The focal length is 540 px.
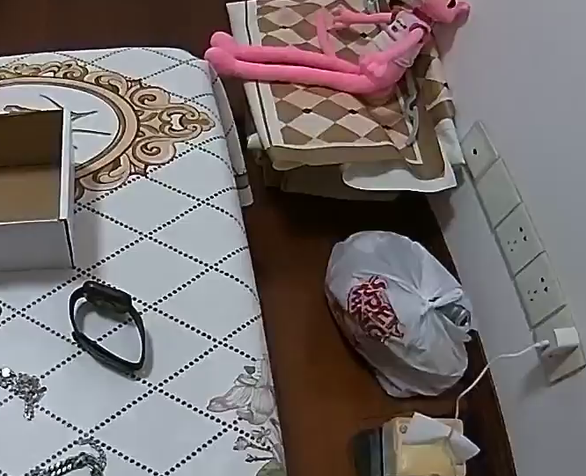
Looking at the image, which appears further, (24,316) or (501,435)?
(501,435)

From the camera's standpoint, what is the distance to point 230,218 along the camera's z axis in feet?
1.590

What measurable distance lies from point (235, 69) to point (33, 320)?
26.42 inches

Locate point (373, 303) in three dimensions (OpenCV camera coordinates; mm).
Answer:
(119, 93, 789)

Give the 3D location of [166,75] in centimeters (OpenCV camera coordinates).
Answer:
(-13.2, -18.3, 57.4)

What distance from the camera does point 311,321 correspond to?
3.135 feet

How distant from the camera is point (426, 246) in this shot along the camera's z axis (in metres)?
1.069

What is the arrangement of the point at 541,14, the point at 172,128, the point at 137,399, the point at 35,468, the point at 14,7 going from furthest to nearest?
1. the point at 14,7
2. the point at 541,14
3. the point at 172,128
4. the point at 137,399
5. the point at 35,468

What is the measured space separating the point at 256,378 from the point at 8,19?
1.312m

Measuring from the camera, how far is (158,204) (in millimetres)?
475

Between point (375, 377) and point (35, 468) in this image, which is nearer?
point (35, 468)

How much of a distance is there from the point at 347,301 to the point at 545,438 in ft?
1.289

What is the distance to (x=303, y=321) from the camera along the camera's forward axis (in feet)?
3.126

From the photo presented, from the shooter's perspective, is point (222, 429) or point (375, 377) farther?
point (375, 377)

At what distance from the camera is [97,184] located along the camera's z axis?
1.546 ft

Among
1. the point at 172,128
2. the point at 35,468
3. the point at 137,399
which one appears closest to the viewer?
the point at 35,468

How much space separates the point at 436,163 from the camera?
3.074 ft

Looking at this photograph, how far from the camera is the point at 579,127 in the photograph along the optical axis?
688 mm

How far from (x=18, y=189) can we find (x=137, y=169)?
0.370 ft

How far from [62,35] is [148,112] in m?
0.917

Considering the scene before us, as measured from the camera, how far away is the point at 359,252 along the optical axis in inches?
36.65

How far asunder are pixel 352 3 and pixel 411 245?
528mm

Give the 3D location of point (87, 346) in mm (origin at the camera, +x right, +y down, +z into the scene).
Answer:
(-153, 80, 380)
